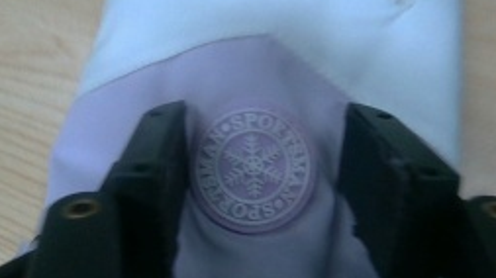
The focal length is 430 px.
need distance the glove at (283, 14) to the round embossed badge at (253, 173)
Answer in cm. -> 4.1cm
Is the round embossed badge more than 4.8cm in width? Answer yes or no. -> no
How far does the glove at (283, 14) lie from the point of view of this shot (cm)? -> 10.6cm
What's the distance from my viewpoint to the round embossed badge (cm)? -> 9.1cm
